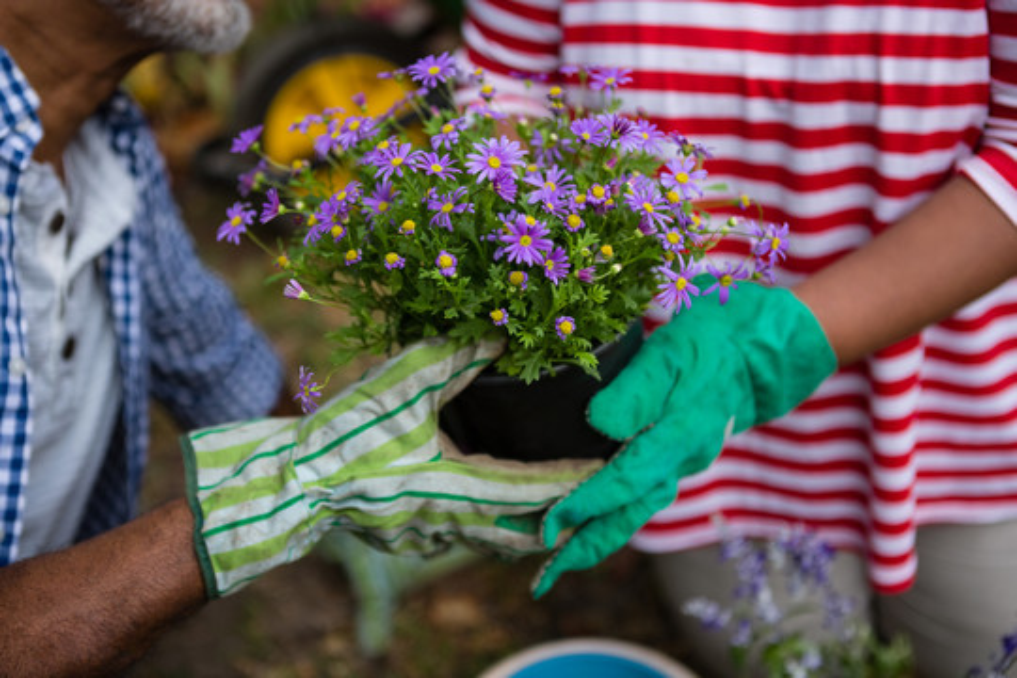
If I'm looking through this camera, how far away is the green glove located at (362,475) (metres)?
~0.83 m
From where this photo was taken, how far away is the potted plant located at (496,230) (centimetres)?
~77 cm
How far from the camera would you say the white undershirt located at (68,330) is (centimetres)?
~100 cm
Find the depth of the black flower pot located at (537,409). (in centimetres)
~83 cm
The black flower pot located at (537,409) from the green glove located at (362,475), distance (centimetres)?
~11 cm
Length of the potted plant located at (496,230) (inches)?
~12 in
